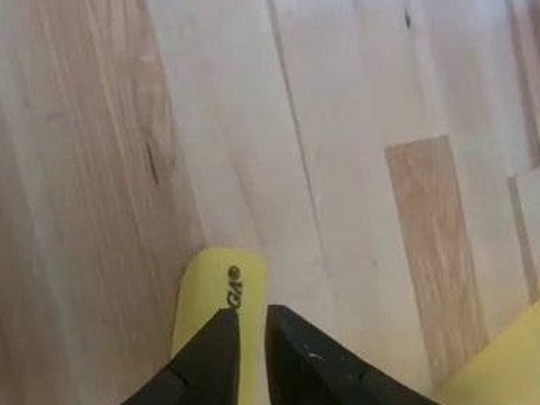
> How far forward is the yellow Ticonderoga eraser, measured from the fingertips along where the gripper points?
2 centimeters
